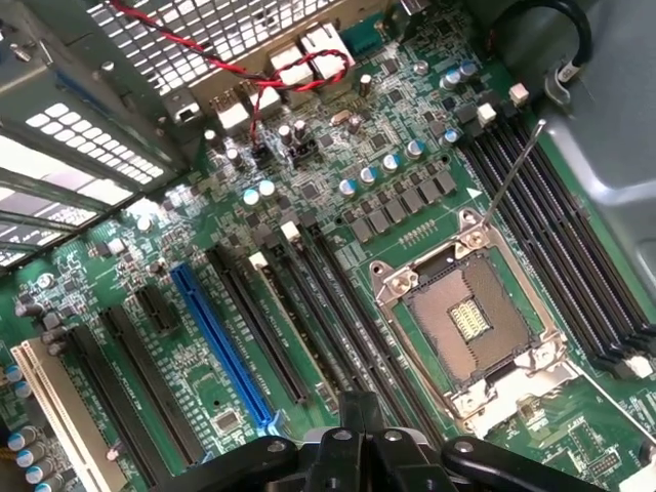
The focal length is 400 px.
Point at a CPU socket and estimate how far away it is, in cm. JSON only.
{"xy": [466, 319], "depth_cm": 21.3}
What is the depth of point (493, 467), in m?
0.09
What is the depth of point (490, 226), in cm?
21.3
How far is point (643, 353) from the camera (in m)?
0.21
